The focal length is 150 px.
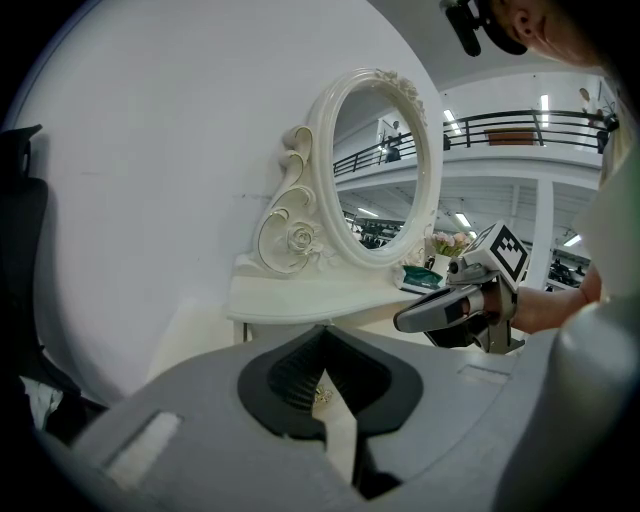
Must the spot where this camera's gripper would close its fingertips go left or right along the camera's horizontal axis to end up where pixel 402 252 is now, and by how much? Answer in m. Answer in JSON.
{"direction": "right", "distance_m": 0.274}

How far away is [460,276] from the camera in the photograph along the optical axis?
0.537 feet

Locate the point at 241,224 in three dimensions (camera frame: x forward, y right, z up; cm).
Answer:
(29.0, -16.7, 5.8)

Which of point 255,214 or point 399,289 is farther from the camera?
point 399,289

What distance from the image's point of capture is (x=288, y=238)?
0.30 m

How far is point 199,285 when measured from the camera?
0.883 feet

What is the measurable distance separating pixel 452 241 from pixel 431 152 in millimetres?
390

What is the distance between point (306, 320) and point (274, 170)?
0.30m

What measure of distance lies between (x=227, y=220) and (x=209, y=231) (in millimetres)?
43

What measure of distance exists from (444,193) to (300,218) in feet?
13.79

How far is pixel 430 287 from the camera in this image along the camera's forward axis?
415 millimetres

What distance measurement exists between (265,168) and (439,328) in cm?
38.8

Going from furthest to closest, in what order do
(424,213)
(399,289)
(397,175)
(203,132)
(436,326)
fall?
1. (397,175)
2. (424,213)
3. (399,289)
4. (203,132)
5. (436,326)

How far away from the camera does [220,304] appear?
29.3 cm

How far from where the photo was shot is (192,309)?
10.47 inches

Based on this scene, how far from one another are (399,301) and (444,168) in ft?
9.74

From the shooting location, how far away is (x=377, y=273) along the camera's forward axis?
45.6cm

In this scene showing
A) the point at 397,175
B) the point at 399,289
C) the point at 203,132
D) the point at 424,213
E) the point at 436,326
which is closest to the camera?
the point at 436,326

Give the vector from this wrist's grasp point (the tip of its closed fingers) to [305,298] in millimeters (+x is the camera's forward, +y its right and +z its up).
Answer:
(159, -38, -32)

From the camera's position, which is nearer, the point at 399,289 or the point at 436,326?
the point at 436,326

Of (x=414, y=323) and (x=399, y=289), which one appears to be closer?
(x=414, y=323)

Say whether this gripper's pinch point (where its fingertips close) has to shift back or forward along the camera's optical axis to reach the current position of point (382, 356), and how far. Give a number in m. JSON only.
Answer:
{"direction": "back", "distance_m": 0.051}

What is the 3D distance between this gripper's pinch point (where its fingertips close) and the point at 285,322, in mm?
112

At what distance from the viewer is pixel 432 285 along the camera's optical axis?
41.9 centimetres

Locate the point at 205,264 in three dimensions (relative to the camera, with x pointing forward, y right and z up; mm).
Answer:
(270, -242, -26)

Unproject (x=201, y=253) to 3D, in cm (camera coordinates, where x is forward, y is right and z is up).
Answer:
(26.2, -24.6, -0.3)

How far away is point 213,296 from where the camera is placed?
0.28 m
